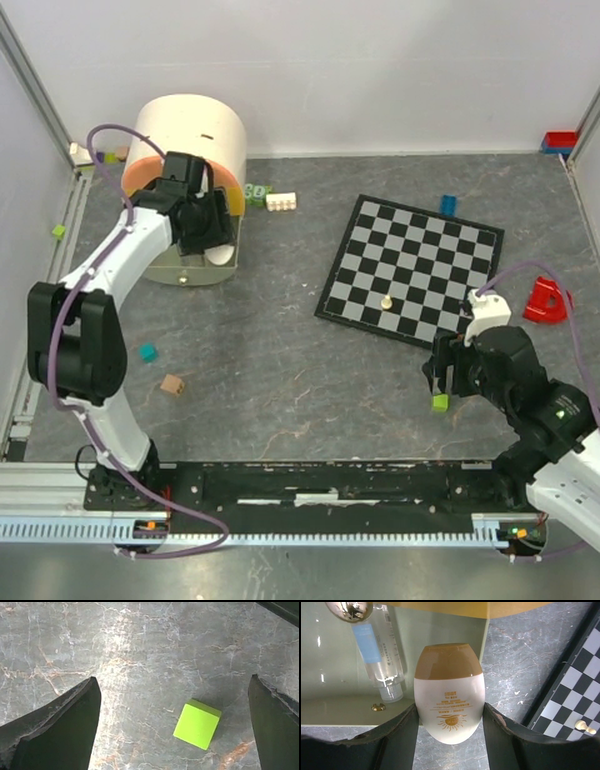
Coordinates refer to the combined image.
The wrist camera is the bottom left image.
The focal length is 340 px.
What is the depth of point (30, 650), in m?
0.277
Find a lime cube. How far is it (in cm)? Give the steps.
Pixel: (198, 724)
Edge pixels: (179, 716), (215, 731)
Apparent span = sqrt((215 - 179)**2 + (731 - 716)**2) = 39 px
True span ~ 2.6 cm
Distance from the camera = focal length * true span / apparent span = 340 * 2.6 / 39 = 22.7 cm
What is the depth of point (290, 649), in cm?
24.0
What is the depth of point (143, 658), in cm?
25.9
